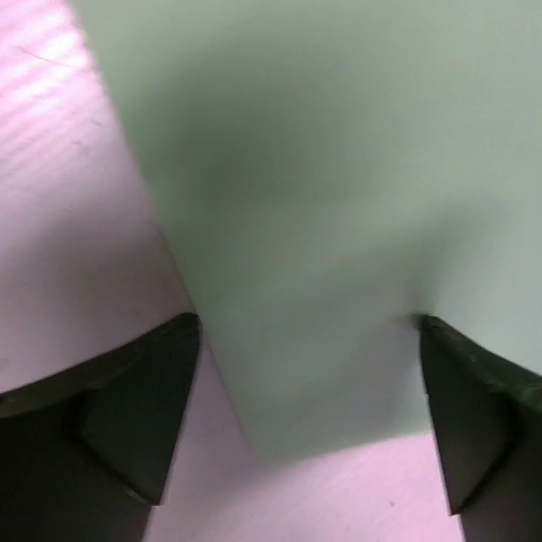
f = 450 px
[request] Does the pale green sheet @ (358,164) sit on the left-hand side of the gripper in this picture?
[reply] No.
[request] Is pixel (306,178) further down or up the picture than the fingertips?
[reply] Up.
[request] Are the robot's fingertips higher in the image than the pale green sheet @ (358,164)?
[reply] No.
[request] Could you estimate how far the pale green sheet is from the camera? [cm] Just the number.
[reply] 15.6
